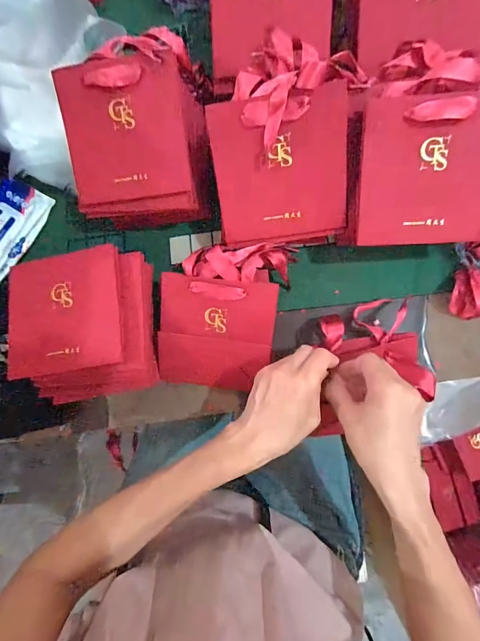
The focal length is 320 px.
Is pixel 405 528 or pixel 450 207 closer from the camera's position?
pixel 405 528

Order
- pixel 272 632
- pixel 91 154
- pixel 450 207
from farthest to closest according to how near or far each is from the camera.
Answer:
1. pixel 91 154
2. pixel 450 207
3. pixel 272 632

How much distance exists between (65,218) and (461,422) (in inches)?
31.19

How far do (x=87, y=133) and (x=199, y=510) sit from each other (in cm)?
47.0

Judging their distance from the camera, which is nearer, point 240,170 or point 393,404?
point 393,404

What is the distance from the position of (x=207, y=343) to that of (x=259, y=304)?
82 mm

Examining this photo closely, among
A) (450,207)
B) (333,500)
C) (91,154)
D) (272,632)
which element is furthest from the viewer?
(333,500)

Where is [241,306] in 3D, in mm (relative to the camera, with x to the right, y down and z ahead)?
(2, -16, 373)

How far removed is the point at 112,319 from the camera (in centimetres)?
35.4

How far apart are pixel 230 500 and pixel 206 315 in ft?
0.824

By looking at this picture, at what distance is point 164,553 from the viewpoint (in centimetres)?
34.1

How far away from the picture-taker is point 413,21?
0.354 metres

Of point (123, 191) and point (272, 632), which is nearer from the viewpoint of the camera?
point (272, 632)

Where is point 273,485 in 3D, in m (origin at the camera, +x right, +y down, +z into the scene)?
(0.046, 0.230, 0.440)

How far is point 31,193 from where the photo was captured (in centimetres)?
45.3

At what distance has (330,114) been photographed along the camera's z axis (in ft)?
1.024

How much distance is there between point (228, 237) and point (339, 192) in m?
0.134

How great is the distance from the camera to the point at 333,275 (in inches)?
16.68

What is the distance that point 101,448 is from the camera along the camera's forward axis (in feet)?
2.963

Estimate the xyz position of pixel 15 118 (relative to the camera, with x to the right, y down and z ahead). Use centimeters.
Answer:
(-27.0, -24.3, 38.0)

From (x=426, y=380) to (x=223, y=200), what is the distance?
29.8cm

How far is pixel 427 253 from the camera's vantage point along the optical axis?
1.285 feet

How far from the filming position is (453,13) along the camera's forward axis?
1.116 feet
